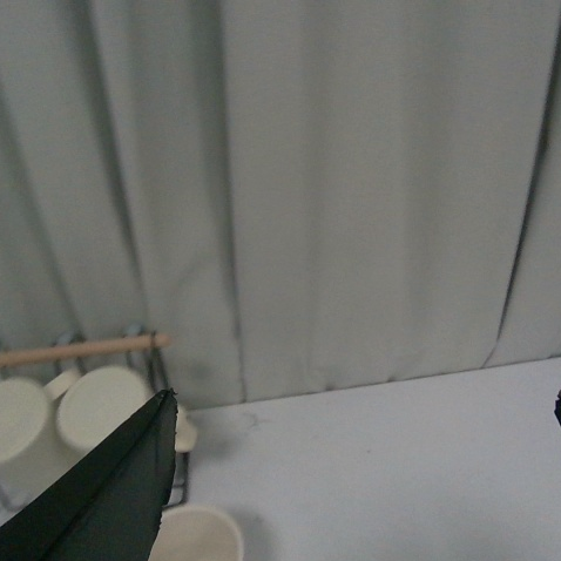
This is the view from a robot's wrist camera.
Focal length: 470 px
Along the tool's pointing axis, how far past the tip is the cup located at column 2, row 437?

Approximately 18.5cm

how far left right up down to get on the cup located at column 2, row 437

25.6cm left / 22.1cm down

